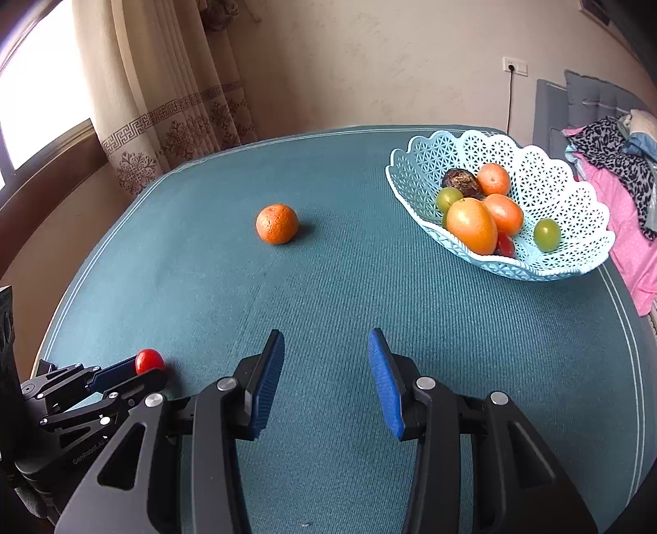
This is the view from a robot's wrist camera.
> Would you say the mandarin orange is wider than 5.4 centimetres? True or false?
false
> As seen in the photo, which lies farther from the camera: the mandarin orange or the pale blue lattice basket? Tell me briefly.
The mandarin orange sits farther back.
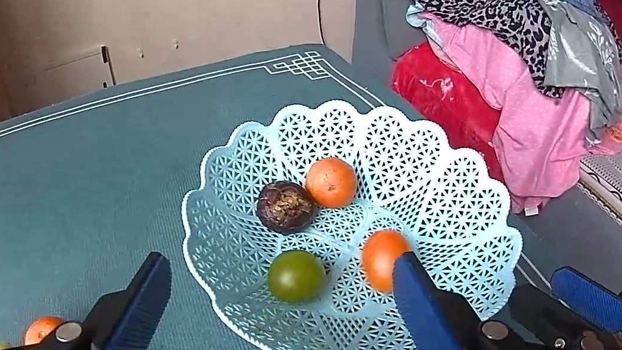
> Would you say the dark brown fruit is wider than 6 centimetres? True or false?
false
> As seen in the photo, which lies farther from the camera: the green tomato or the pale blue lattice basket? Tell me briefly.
The pale blue lattice basket sits farther back.
